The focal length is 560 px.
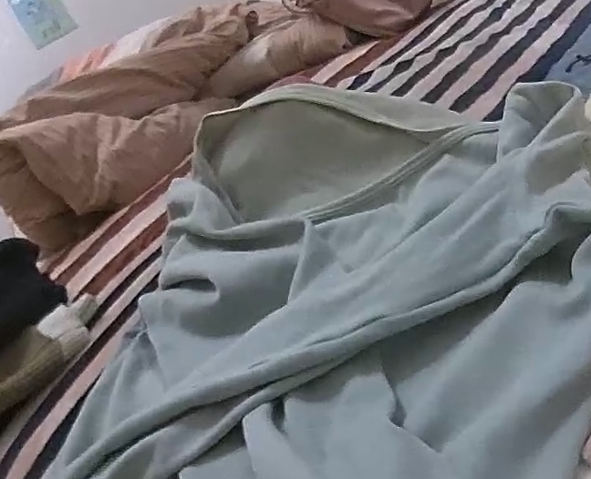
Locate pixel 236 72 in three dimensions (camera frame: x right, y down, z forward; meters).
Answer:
(-0.138, -0.374, 1.203)

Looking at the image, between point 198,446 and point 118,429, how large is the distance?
0.169ft

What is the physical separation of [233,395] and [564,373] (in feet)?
0.481

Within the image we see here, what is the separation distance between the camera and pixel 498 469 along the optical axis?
0.521ft

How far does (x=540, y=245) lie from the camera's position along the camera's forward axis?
230mm

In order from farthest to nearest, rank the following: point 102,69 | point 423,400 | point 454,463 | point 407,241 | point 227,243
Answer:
1. point 102,69
2. point 227,243
3. point 407,241
4. point 423,400
5. point 454,463

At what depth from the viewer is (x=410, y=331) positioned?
0.239 meters

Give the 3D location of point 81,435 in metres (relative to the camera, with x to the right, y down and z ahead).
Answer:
(-0.143, 0.116, 0.331)

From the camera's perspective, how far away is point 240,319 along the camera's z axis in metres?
0.334

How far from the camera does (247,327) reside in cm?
33.3

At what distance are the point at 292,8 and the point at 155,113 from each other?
421 mm

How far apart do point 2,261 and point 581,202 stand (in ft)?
1.760

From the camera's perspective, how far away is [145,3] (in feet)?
10.305

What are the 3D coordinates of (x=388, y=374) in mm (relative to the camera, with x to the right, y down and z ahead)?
(38, 56, 226)

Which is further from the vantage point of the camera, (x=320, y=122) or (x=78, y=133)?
(x=78, y=133)

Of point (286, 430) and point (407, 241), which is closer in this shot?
point (286, 430)

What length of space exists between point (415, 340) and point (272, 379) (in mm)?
66

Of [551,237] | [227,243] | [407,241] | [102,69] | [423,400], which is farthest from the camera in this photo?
[102,69]

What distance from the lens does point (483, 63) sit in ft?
2.139

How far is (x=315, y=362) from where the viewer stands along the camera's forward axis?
24.1 cm

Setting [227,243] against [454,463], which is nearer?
[454,463]

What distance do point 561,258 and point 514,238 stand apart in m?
0.028

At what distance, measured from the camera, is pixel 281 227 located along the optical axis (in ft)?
1.145
